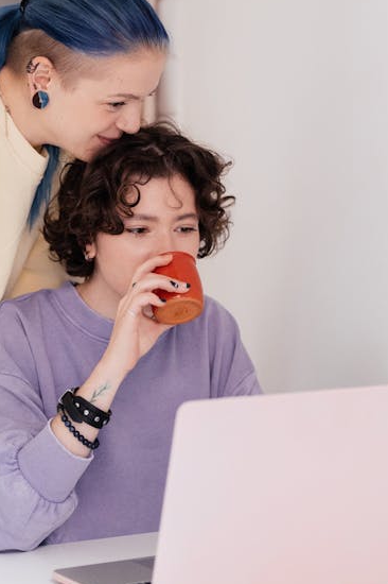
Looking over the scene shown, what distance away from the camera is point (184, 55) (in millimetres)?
2638

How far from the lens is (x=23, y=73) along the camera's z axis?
1758 mm

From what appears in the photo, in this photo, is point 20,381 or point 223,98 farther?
point 223,98

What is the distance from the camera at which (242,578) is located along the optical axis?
1.37 meters

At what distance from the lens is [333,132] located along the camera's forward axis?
214 cm

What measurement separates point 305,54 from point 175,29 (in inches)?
20.7

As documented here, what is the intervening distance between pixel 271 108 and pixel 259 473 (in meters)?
1.11

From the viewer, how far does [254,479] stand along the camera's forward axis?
1.33m

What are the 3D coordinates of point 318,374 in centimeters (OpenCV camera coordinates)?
(20, 13, 221)

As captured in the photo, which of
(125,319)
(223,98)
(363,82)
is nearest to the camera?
(125,319)

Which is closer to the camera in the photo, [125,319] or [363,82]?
[125,319]

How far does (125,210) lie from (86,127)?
120 mm

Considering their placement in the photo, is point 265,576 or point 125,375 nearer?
point 265,576

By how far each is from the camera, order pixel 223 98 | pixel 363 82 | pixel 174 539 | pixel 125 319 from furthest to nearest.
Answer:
pixel 223 98 > pixel 363 82 > pixel 125 319 > pixel 174 539

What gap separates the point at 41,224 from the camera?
192cm

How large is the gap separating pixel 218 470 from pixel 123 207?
550 mm

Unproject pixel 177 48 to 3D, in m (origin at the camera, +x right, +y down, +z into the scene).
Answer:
(-0.03, -0.47, 2.67)

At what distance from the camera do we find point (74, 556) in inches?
64.6

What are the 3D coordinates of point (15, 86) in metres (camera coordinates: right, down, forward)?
(-0.23, -0.26, 1.77)

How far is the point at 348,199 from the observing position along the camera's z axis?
2.10m

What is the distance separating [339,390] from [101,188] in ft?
1.79

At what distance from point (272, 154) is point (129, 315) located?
793 millimetres

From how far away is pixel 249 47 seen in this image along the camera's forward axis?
2.39 meters
